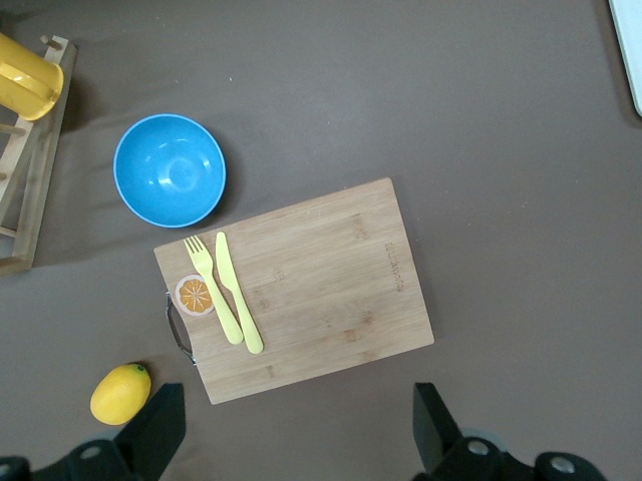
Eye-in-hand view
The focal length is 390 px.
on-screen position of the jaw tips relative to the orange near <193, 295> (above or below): Below.
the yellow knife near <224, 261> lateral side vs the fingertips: Left.
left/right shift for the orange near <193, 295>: Left 16.7 cm.
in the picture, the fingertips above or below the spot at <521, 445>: Above.
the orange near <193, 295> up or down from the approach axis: Down.
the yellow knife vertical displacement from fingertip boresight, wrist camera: Up 1.0 cm.
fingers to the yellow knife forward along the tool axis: 35.4 cm.
